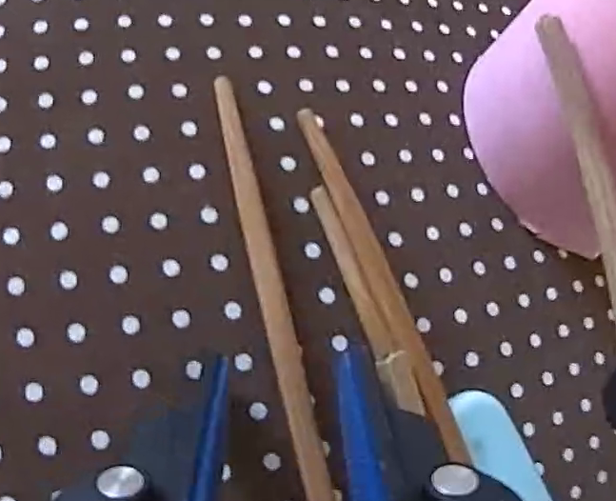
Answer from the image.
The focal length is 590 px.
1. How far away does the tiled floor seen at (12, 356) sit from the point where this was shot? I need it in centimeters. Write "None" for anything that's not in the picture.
None
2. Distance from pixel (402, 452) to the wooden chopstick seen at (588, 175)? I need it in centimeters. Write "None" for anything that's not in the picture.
8.6 centimeters
